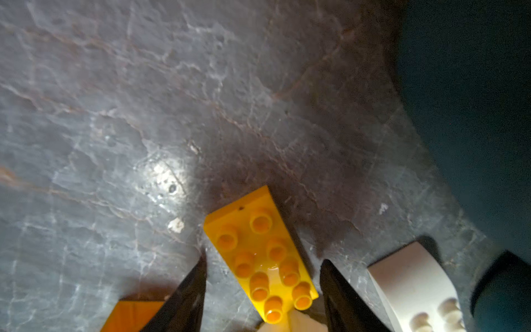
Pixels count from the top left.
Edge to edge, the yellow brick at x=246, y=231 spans 30 millimeters.
